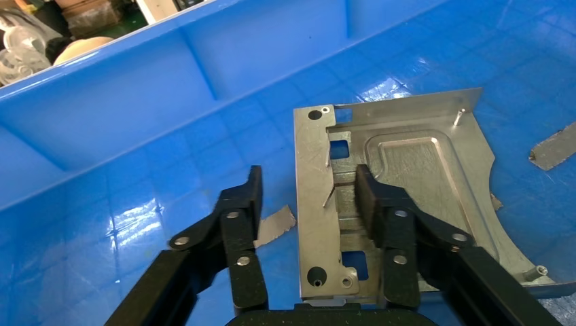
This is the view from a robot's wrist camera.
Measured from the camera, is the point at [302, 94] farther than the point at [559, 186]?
Yes

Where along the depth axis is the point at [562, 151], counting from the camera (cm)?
Around 24.1 centimeters

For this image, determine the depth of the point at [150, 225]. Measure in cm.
Around 27.7 centimeters

